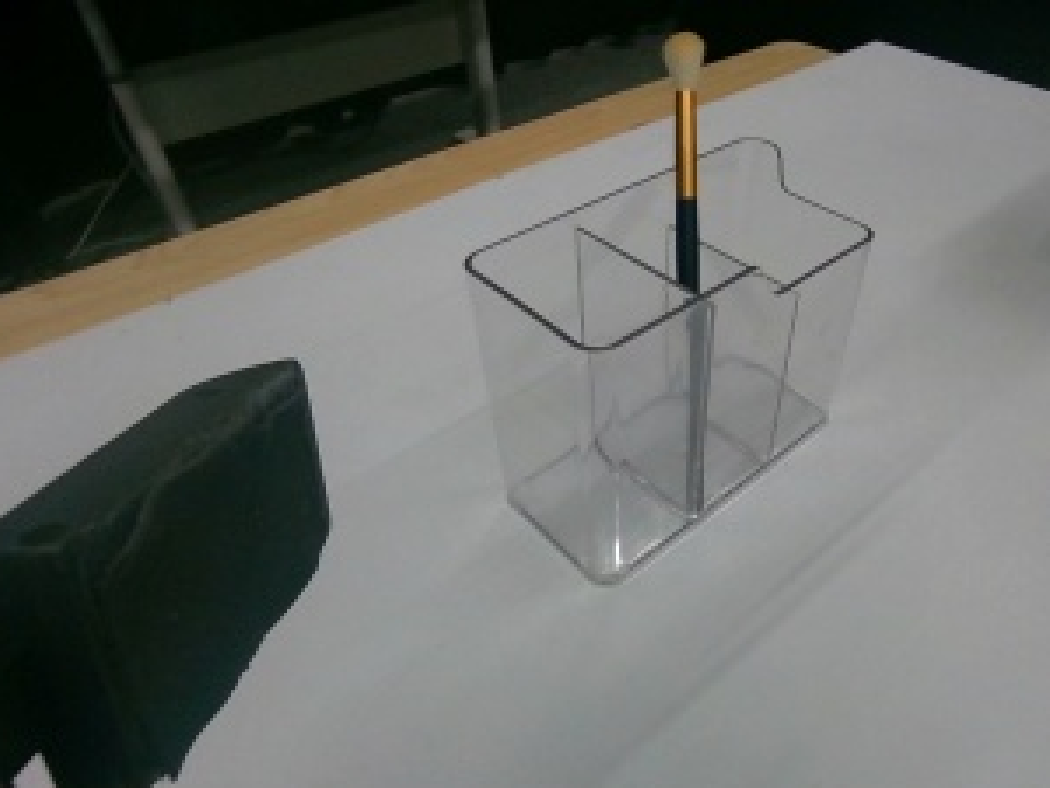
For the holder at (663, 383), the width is 134 millimetres.
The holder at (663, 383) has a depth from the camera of 213 millimetres.
